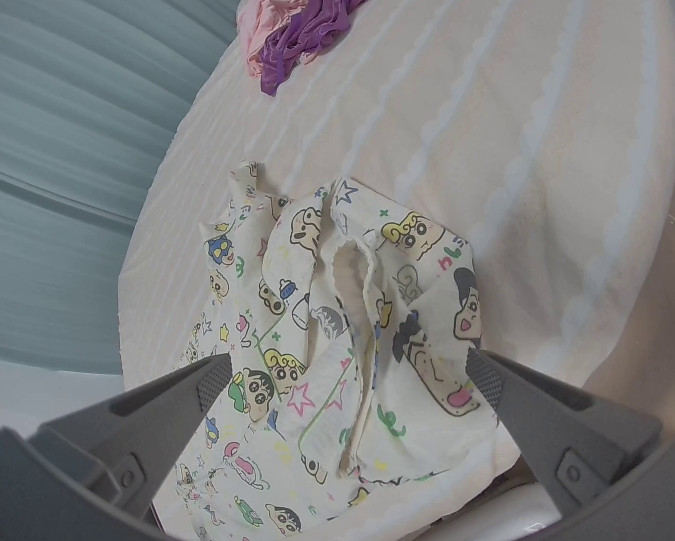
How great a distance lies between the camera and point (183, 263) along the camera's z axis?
1.522 ft

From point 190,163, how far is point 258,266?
569 millimetres

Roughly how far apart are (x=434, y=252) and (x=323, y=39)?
36.5 cm

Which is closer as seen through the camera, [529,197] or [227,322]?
[529,197]

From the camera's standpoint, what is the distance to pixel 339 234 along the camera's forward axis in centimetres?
21.3

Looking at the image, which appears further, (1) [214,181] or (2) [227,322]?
(1) [214,181]

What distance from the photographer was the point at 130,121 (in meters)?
0.95

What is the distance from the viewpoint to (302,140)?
0.29m

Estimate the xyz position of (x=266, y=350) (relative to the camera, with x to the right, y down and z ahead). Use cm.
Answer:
(-6.6, 7.6, 22.9)

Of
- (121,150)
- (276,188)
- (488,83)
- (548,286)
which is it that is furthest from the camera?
(121,150)

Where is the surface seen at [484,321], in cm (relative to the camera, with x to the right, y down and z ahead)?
(9.1, 3.4, 14.2)

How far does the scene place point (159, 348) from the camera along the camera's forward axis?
0.49 m

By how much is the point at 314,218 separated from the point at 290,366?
0.14 m

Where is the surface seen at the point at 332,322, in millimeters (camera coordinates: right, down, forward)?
(-4, 41, 198)

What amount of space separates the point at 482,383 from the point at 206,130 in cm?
78.8

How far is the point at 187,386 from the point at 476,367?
0.335ft

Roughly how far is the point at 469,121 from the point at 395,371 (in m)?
0.19

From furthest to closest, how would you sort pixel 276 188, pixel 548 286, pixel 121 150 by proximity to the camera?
pixel 121 150 → pixel 276 188 → pixel 548 286

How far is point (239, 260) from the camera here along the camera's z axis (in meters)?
0.24

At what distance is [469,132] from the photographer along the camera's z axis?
160 mm

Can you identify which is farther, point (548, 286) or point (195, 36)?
point (195, 36)

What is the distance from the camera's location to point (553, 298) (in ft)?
0.39

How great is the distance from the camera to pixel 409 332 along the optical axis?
134mm
